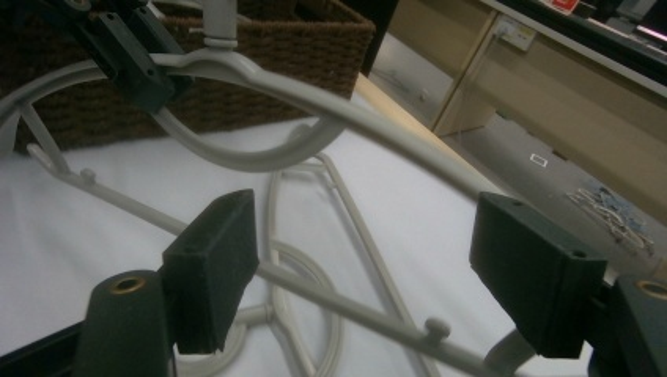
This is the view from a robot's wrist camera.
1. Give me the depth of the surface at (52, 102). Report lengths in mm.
277 millimetres.
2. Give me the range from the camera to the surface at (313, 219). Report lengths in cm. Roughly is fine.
Somewhere near 33 centimetres.
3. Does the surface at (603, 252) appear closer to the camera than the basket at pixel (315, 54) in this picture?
No
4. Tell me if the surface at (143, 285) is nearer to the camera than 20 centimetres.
Yes
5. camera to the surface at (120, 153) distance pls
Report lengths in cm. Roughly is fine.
32 centimetres from the camera.
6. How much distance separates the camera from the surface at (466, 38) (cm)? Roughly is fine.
Roughly 157 centimetres.
